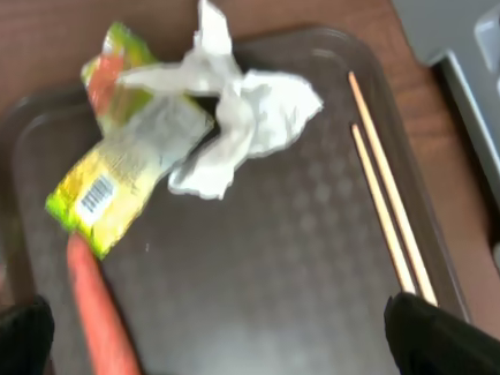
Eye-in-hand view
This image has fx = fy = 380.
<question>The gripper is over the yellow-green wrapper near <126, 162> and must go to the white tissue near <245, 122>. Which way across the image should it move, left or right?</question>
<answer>right</answer>
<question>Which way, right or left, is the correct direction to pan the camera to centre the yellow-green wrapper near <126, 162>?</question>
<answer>left</answer>
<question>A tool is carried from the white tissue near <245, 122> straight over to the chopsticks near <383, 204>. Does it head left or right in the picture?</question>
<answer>right</answer>
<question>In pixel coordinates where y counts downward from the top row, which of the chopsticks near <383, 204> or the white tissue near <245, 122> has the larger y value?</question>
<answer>the chopsticks</answer>
